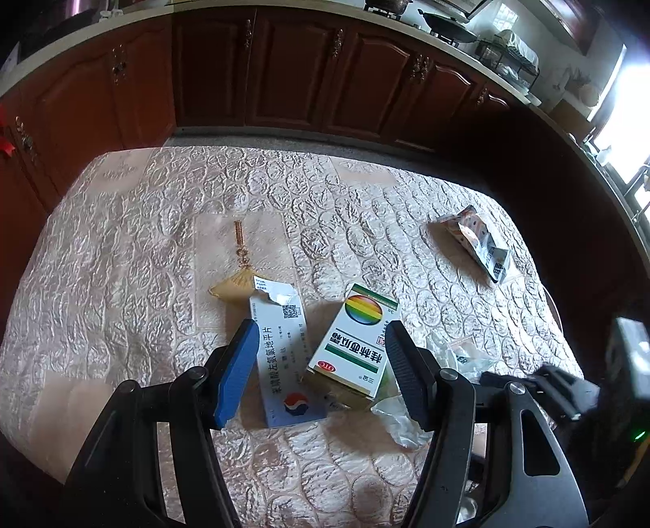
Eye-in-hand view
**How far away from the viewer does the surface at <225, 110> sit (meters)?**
About 1.039m

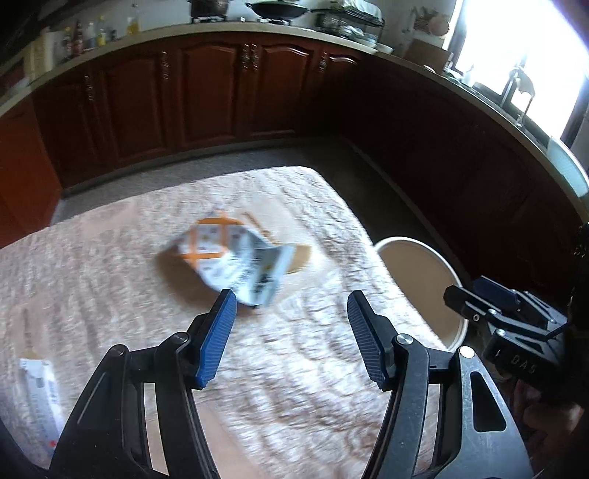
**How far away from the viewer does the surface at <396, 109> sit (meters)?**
About 1.095m

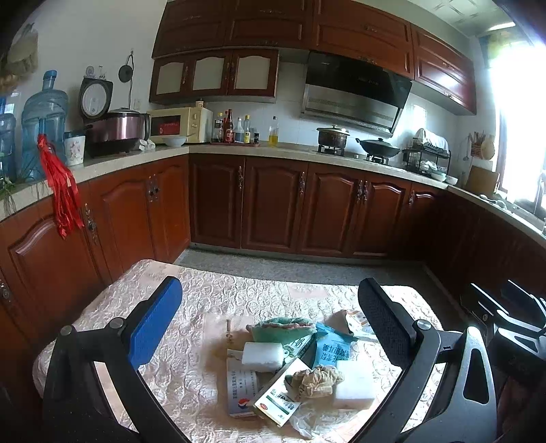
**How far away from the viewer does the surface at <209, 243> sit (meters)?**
About 1.547m

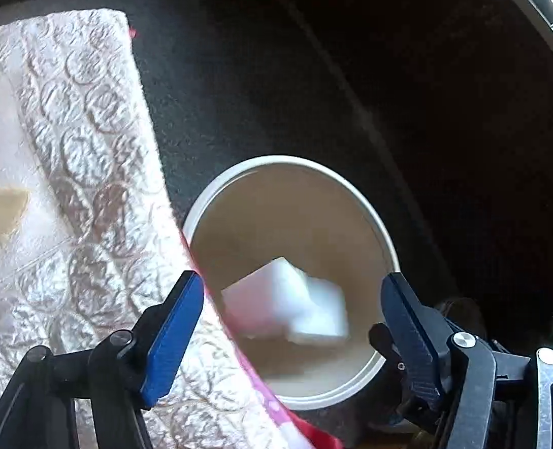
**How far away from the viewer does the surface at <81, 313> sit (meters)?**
About 0.131m

